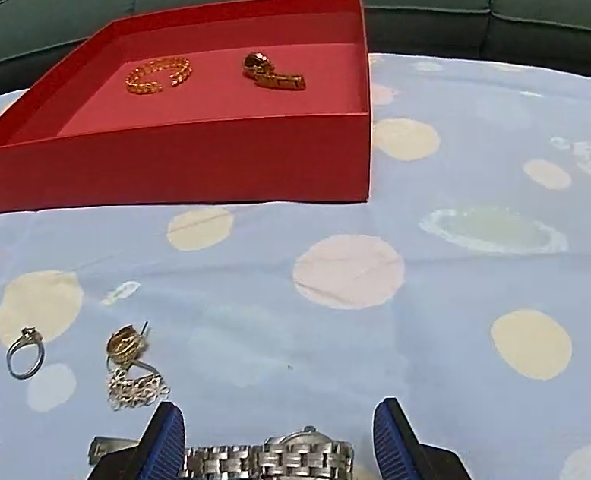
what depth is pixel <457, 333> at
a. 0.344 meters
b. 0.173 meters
b. 0.173 meters
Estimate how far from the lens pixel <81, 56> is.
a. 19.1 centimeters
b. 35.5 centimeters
b. 35.5 centimeters
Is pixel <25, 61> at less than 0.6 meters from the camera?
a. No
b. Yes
a. No
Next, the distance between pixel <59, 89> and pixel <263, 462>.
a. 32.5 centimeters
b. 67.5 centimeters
a. 32.5 centimeters
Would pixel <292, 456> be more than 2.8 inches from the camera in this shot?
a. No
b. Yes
b. Yes
